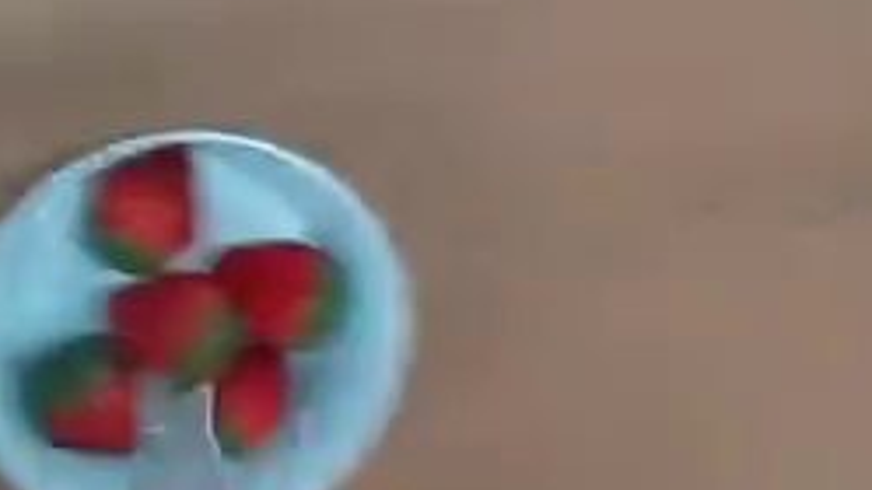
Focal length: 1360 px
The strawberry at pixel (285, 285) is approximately 3.3 cm in width.
